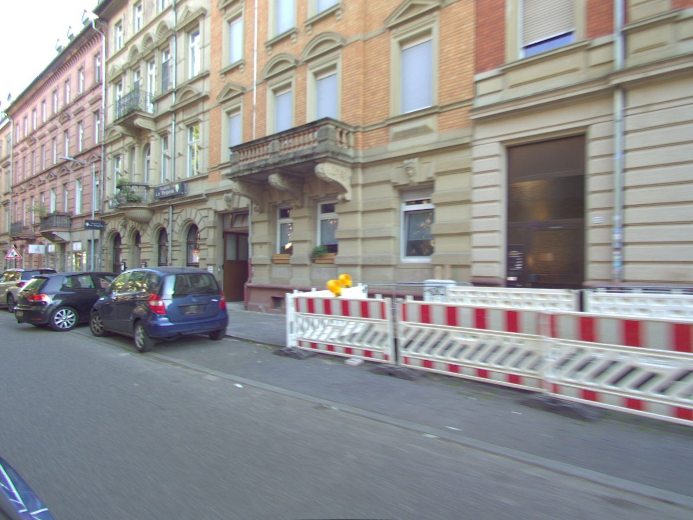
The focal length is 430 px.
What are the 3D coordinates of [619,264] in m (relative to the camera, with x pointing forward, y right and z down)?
(7.57, 4.78, 0.07)

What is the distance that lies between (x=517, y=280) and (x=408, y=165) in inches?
142

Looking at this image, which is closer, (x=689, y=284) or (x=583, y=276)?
(x=689, y=284)

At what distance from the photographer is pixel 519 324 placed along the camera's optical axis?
508 cm

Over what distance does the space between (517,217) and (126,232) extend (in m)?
19.5

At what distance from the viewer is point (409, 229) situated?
11249 millimetres

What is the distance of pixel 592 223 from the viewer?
799 cm

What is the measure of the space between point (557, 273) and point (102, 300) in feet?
31.8

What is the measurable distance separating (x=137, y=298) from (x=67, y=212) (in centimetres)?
2467

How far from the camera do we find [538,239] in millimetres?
8790

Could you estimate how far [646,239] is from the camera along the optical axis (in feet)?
23.9

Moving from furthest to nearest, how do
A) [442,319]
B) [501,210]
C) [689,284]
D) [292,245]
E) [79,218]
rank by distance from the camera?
[79,218] → [292,245] → [501,210] → [689,284] → [442,319]

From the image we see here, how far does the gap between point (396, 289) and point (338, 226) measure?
9.28 feet

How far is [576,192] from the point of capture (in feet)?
27.5

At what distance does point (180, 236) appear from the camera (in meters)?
18.3

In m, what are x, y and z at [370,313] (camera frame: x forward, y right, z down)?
(6.51, 0.37, 0.79)

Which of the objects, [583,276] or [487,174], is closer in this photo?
[583,276]

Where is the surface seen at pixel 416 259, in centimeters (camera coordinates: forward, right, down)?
(1087, 176, 0)

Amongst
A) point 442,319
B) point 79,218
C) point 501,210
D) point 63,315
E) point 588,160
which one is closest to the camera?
point 442,319

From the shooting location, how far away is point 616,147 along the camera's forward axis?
25.3 ft

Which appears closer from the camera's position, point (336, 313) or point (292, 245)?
point (336, 313)

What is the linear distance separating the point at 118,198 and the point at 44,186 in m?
17.6

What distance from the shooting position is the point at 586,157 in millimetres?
8193
